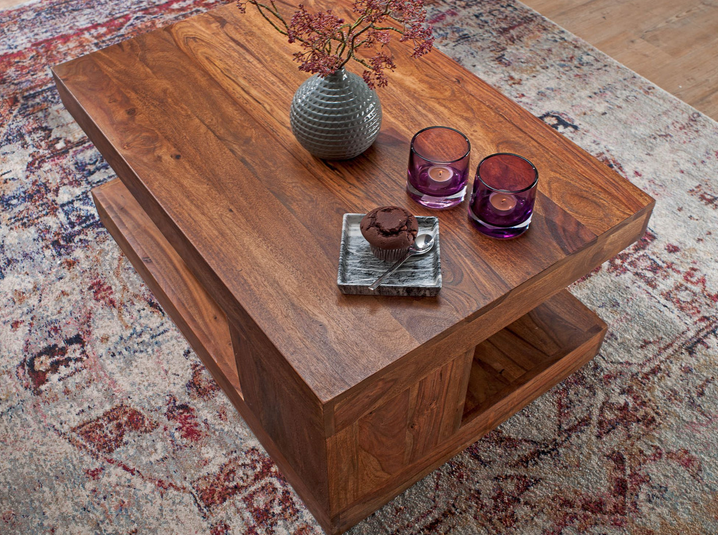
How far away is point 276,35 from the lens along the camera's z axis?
1506 millimetres

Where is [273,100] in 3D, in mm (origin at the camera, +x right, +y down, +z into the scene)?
(-167, -328, 1342)

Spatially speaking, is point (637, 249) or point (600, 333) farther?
point (637, 249)

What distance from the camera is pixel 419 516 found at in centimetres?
121

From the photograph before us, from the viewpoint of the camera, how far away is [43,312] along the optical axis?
1547 mm

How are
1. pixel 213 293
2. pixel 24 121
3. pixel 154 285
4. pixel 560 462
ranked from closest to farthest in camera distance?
1. pixel 213 293
2. pixel 560 462
3. pixel 154 285
4. pixel 24 121

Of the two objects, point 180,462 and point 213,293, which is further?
point 180,462

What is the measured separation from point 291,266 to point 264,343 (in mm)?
132

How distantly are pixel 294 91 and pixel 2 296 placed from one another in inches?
33.1

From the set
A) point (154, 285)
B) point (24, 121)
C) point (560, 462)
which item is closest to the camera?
point (560, 462)

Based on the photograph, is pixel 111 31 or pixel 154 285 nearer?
pixel 154 285

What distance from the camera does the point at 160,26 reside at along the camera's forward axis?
7.68 ft

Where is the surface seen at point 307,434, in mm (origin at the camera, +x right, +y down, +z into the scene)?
(-79, 256, 1044)

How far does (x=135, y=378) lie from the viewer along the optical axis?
1.42 m

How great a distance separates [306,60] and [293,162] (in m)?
0.20

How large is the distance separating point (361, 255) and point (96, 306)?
0.80 metres

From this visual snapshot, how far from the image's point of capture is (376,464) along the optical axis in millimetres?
1127

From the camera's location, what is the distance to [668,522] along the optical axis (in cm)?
120

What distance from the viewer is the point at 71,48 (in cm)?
227

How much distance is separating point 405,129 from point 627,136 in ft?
3.15

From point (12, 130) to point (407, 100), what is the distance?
1284 millimetres

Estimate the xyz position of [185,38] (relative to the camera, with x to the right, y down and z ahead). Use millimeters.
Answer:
(-383, -507, 1507)

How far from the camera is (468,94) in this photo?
53.0 inches
